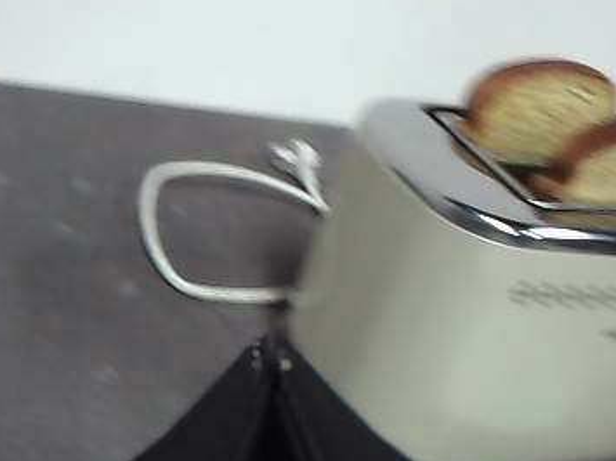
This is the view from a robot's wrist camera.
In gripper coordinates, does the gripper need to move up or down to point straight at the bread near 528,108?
down
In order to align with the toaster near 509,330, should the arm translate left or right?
right
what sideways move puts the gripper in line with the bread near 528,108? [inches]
right 5.7 in
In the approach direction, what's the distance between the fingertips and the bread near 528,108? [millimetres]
approx. 319 mm
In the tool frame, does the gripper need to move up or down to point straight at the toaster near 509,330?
down
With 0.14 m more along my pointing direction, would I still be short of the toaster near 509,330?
yep
